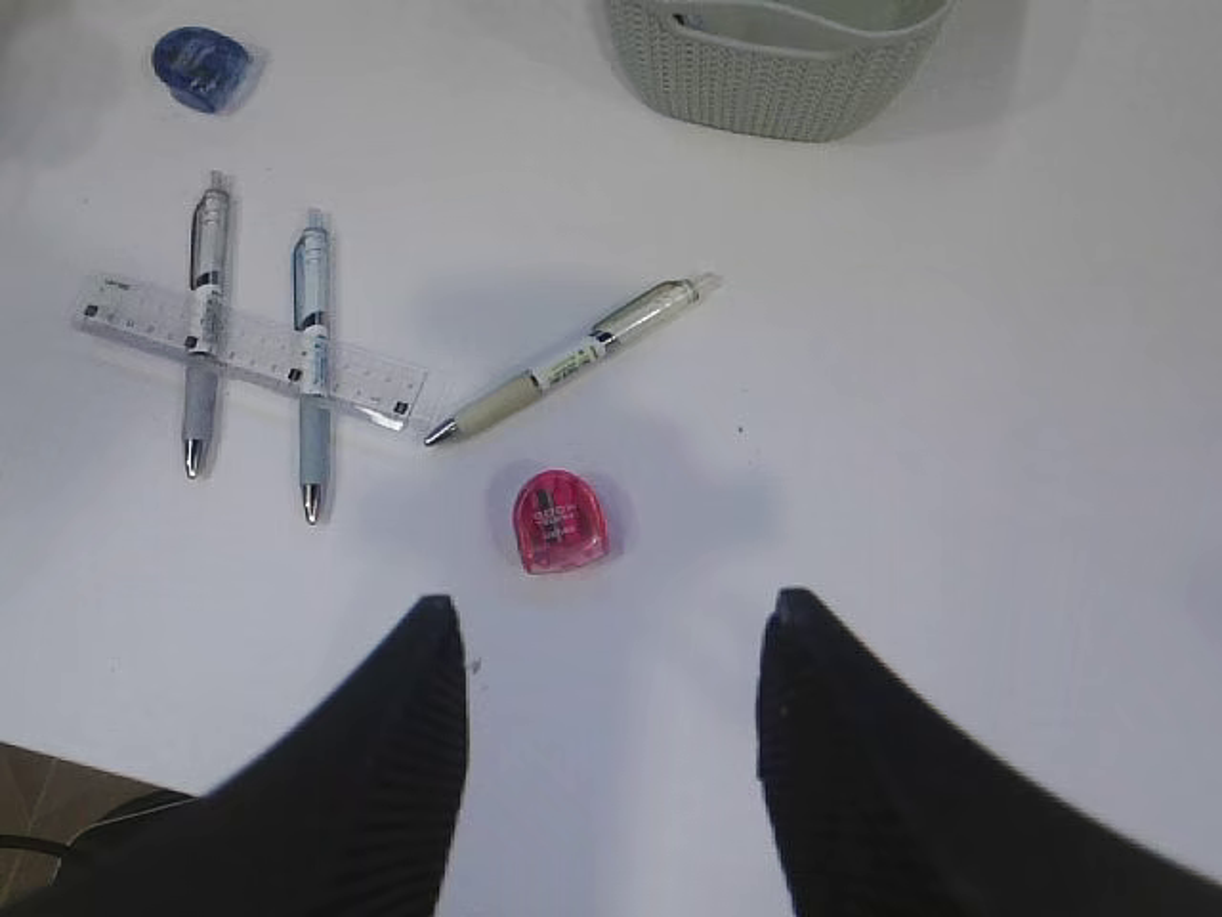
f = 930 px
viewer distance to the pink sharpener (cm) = 37.9
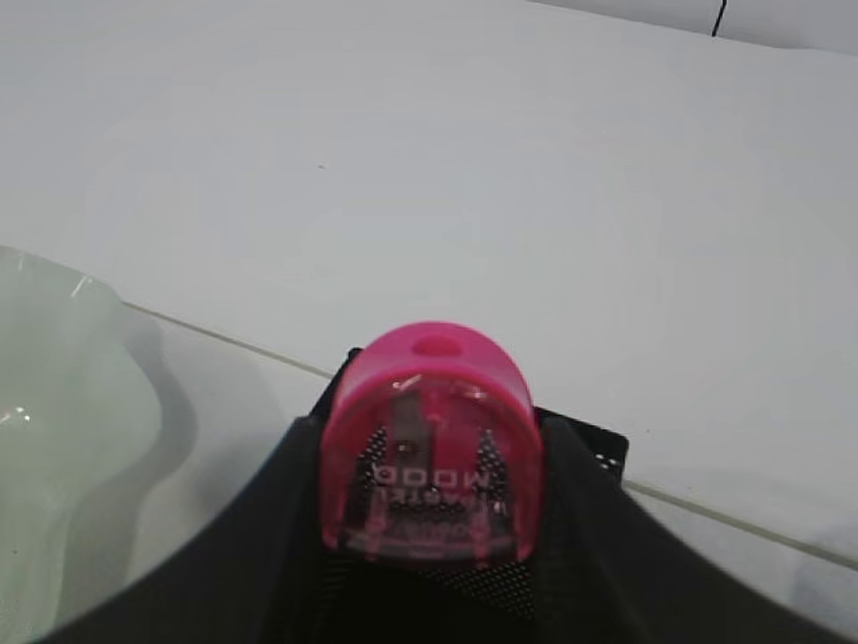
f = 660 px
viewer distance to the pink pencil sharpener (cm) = 10.2
